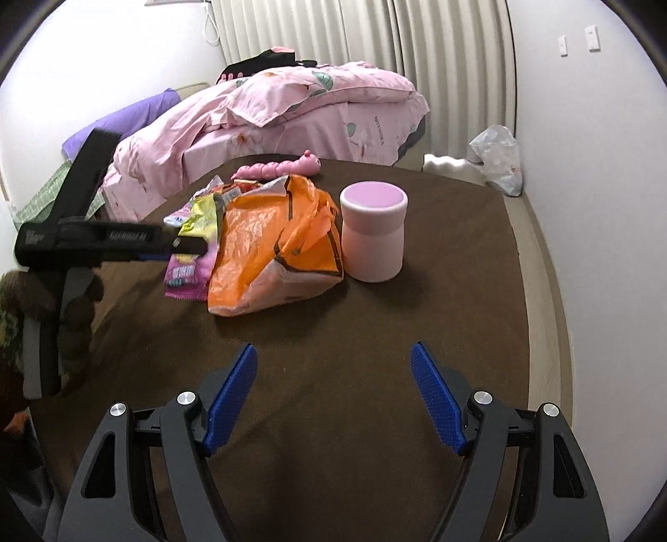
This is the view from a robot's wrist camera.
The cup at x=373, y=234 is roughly 4.6 cm across.
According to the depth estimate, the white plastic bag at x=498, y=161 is 121.2 cm from the camera.
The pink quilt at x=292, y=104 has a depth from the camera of 38.0 cm.
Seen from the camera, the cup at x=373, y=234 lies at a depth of 17.7 cm.
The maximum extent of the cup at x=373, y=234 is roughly 8.0 cm.
